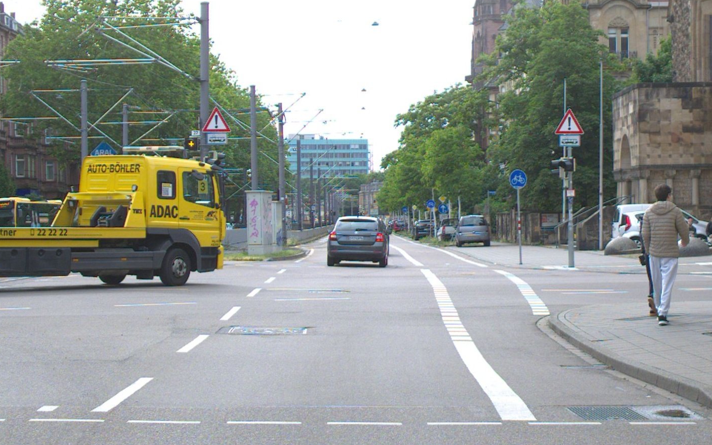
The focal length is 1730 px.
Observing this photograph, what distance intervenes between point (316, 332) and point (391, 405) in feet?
29.2

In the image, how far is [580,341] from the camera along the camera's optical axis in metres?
21.5

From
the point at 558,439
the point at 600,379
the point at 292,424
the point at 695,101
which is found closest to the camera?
the point at 558,439

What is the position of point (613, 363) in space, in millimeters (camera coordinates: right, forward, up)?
(2786, 18678, -1516)

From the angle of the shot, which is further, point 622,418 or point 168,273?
point 168,273

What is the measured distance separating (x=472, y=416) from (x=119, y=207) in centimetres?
2247

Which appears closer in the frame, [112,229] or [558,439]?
[558,439]

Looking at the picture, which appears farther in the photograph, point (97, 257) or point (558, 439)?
point (97, 257)

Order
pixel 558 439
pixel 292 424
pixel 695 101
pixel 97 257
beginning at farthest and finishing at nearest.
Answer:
pixel 695 101
pixel 97 257
pixel 292 424
pixel 558 439

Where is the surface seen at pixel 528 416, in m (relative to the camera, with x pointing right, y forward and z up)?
(1.28, 12.84, -1.44)

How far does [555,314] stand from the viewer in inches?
1026

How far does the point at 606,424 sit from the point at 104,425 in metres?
3.58

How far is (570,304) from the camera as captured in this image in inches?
1120

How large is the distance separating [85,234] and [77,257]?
0.45 metres

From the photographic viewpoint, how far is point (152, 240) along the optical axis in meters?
35.1

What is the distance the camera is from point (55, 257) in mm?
32487

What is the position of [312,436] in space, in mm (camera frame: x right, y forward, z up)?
(-292, 11640, -1430)

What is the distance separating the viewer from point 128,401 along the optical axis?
541 inches

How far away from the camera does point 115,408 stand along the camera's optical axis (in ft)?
43.2

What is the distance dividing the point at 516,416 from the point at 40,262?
814 inches

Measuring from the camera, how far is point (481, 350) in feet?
66.1

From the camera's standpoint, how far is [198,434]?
1159 centimetres

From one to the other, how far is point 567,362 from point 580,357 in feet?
2.79
